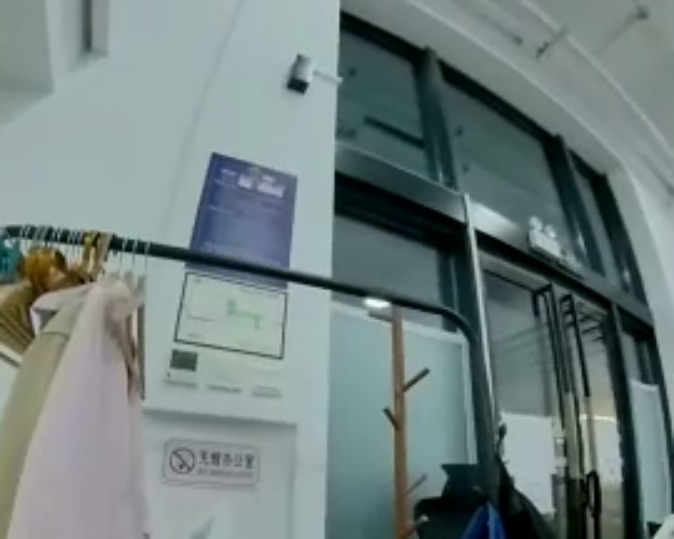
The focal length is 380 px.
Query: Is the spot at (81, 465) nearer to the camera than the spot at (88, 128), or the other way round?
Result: spot at (81, 465)
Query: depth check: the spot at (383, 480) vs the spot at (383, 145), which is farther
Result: spot at (383, 145)
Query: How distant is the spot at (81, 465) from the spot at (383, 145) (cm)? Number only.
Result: 253
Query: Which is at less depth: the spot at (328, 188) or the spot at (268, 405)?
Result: spot at (268, 405)
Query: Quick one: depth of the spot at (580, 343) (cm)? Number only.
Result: 227
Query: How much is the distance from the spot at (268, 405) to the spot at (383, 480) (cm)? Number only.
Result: 74
